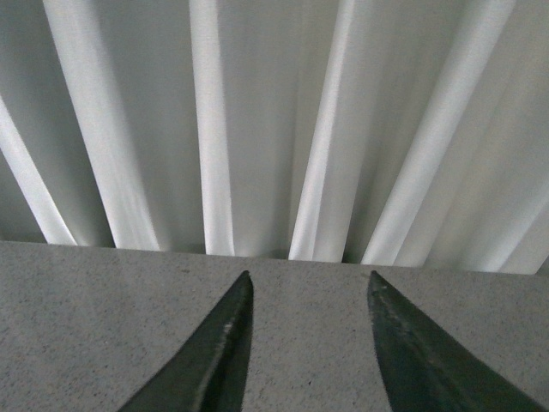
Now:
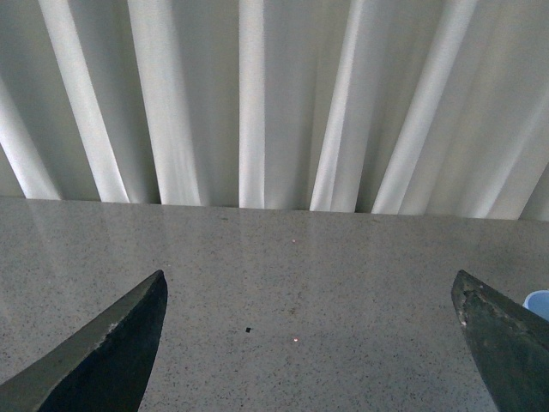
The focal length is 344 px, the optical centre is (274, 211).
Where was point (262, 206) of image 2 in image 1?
[232, 253]
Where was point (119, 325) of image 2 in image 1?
on the gripper
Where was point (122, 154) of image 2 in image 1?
[61, 194]
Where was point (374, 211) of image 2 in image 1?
[364, 262]
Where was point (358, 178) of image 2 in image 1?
[346, 225]
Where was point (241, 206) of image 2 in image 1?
[208, 253]
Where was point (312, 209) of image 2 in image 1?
[291, 257]
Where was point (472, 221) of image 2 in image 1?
[480, 276]
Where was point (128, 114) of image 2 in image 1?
[66, 148]
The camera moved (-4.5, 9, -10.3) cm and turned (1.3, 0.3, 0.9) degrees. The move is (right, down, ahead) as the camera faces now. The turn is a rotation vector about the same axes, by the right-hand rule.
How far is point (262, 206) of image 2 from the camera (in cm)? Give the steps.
In image 1: (232, 253)
Lens distortion: small
Corrected for the turn = (232, 253) rotated by (-1.3, -0.3, -0.9) degrees = (231, 262)
Disparity in y = 262 - 206 = 56 px
Pixels from centre = 262 - 211 = 51 px
Depth = (focal length * move down - pixels from centre * move ahead) / disparity = (344 * 9 - 51 * (-10.3)) / 56 = (3096 - (-525.3)) / 56 = 3621.3 / 56 = 64.7 cm
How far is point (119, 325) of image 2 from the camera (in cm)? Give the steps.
In image 1: it moves with the camera, so can't triangulate
Depth by eye ~ 7.4 cm
